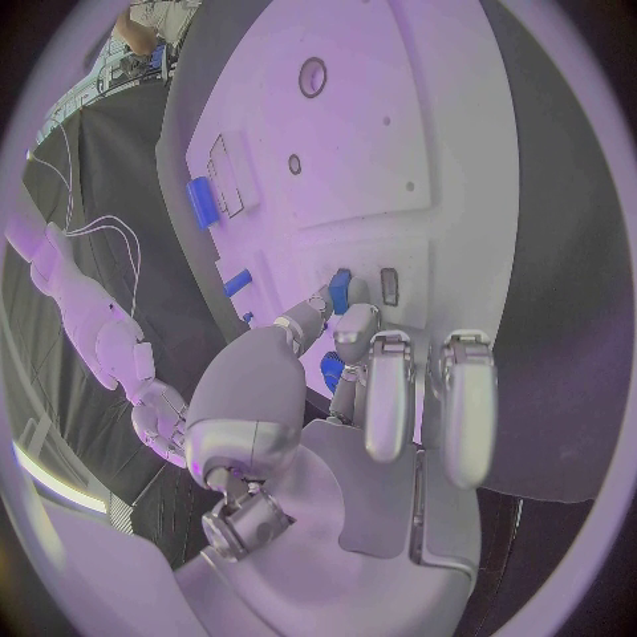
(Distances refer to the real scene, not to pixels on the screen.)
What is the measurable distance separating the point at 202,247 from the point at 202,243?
16 mm

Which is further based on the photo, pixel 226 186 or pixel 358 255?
pixel 226 186

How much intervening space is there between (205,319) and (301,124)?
121.1cm

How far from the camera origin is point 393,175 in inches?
3.24

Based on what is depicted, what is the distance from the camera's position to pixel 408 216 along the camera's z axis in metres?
0.09

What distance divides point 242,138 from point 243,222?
8.2cm

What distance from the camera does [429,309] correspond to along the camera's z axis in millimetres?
114

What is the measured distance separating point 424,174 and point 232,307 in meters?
0.43

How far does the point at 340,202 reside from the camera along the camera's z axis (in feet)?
0.36

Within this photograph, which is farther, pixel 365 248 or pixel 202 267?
pixel 202 267

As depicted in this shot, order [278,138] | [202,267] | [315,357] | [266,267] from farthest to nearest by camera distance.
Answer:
1. [202,267]
2. [315,357]
3. [266,267]
4. [278,138]

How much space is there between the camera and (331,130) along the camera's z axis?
88 mm

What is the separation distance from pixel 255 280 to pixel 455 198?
223 mm

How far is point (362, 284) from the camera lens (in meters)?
0.13

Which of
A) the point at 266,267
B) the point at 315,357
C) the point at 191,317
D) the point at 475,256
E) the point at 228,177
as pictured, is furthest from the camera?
the point at 191,317

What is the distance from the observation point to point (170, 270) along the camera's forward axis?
784mm

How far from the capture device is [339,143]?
0.296 ft

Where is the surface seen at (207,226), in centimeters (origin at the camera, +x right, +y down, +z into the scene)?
(-16.7, -11.0, 22.2)

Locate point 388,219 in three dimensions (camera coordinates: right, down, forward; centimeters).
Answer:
(4.2, -5.0, 10.3)

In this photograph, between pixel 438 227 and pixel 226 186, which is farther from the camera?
pixel 226 186

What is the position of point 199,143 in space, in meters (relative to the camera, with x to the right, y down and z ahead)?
(-0.176, -0.204, 0.180)

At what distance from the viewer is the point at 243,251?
0.755 feet

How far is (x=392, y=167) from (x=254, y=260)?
0.577 feet
